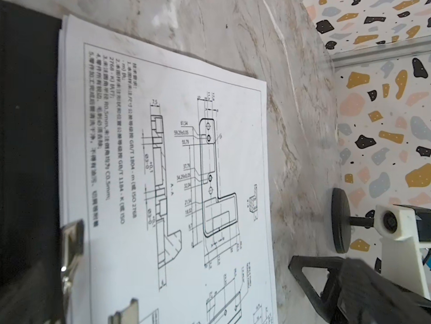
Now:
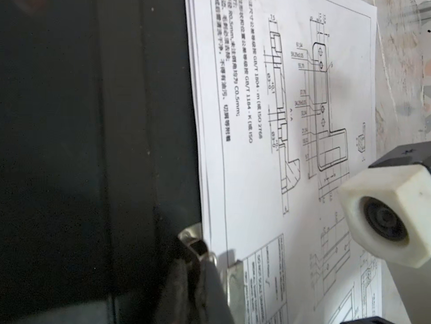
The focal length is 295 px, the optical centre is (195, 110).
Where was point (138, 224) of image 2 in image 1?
moved
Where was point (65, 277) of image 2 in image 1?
moved
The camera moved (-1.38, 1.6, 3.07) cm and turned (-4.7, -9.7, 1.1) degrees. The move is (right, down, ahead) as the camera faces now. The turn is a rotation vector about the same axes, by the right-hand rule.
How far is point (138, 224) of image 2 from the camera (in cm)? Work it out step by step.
Match in image 1: it moved, so can't triangulate
Depth by eye ≈ 8.5 cm
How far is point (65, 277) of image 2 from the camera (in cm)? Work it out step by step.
Match in image 1: it moved, so can't triangulate
Depth by eye ≈ 6.9 cm
